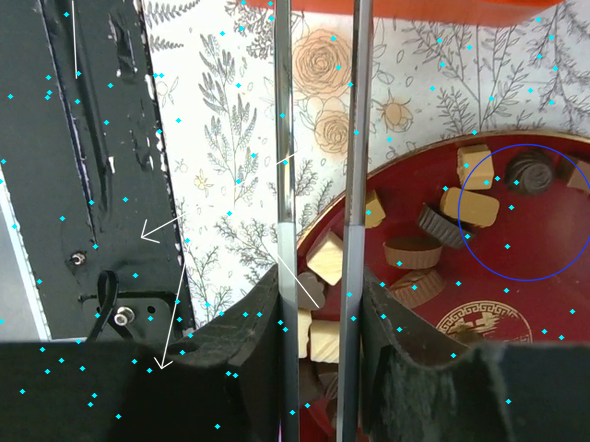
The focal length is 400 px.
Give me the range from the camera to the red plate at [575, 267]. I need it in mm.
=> 248
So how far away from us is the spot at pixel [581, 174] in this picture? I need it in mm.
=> 214
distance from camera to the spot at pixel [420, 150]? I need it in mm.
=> 221
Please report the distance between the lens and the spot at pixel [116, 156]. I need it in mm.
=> 278
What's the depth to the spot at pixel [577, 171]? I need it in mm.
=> 214
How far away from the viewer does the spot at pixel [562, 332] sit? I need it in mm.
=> 262
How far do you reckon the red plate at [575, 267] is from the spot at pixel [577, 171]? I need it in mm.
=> 72
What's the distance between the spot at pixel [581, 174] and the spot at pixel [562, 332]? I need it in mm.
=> 117
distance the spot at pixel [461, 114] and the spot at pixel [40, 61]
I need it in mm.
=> 269
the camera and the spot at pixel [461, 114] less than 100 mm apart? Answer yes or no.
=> no
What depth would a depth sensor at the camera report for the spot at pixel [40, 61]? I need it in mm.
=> 266
